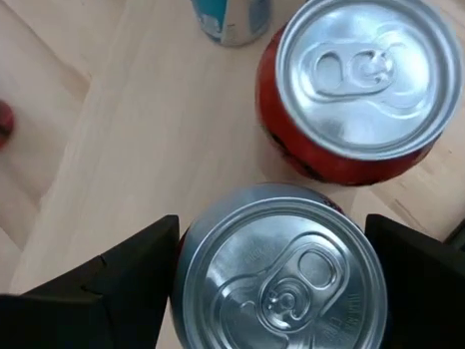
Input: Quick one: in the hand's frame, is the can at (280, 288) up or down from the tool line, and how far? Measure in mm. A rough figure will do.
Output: down 2 millimetres
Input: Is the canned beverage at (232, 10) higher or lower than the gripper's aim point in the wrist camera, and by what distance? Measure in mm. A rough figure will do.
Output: up 77 millimetres
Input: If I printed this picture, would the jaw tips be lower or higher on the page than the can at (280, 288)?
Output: higher
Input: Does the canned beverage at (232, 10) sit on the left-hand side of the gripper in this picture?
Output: yes
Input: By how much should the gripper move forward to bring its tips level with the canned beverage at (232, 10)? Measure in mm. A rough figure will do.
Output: ~107 millimetres
